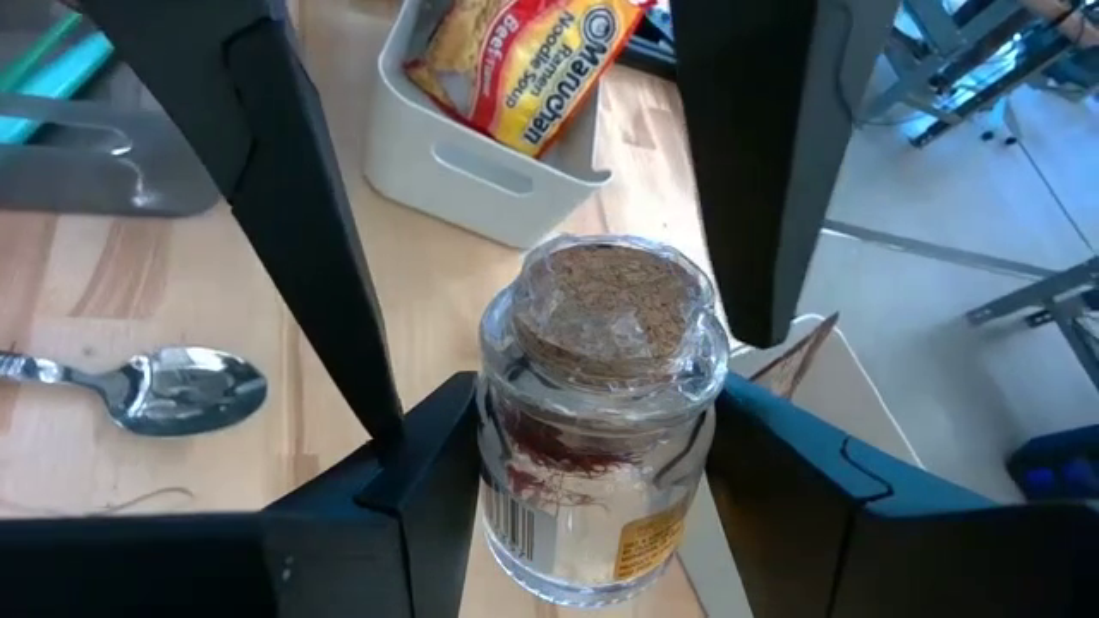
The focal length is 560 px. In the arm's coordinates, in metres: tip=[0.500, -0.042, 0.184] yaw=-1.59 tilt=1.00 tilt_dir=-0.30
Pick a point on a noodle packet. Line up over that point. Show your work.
Noodle packet: at (534, 78)
Where the gripper would land: (600, 400)
Gap right in the image ≈ 0.028 m, after correcting for the viewing angle (in raw pixels, the point is left of the landing spot)
Gap up in the image ≈ 0.274 m
Image right, in the arm's axes = (cos(yaw), sin(yaw)) = (cos(-1.59), sin(-1.59)) = (-0.019, -1.000)
Image up, in the arm's axes = (-sin(yaw), cos(yaw)) = (1.000, -0.019)
Move = gap right × image right + gap up × image up = 0.028 × (-0.019, -1.000) + 0.274 × (1.000, -0.019) = (0.273, -0.033) m
New position = tip + move = (0.500, -0.042) + (0.273, -0.033) = (0.773, -0.075) m
Length of the move = √(0.273² + (-0.033)²) = 0.275 m
Lined up already (within 0.02 m)? 0.275 ≥ 0.02, so no
